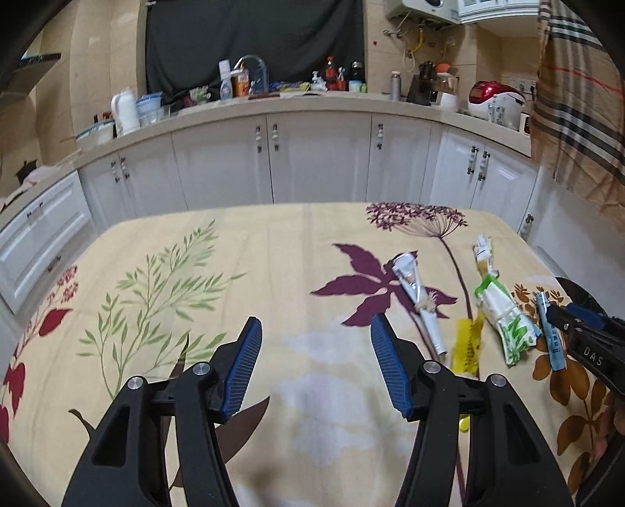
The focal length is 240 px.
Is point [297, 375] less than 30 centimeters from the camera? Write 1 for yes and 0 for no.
1
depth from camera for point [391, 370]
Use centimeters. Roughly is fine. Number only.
8
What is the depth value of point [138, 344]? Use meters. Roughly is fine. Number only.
0.16
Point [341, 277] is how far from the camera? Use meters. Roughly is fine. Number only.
0.23
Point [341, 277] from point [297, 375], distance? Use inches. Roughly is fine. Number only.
4
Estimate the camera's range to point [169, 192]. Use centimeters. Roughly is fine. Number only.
97
